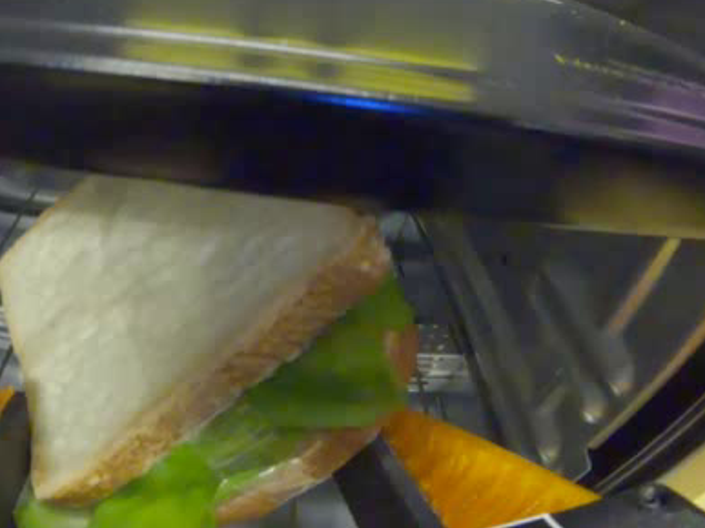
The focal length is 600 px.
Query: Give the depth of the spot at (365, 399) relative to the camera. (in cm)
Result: 13.0 centimetres.
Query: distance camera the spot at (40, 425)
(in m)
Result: 0.123 metres.
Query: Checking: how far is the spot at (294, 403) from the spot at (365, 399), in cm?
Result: 1.6 centimetres.
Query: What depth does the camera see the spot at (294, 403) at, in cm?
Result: 12.5 centimetres.
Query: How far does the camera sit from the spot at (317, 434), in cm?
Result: 12.9 centimetres.
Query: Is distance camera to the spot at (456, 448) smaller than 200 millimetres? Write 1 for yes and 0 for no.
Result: 1
